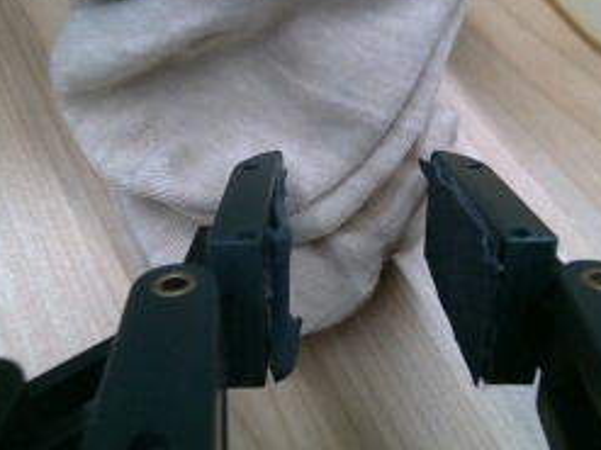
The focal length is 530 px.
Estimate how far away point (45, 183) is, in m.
0.122
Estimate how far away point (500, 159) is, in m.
0.133
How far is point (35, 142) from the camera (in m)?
0.127
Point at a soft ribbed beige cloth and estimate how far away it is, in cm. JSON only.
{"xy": [273, 49], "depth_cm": 9.1}
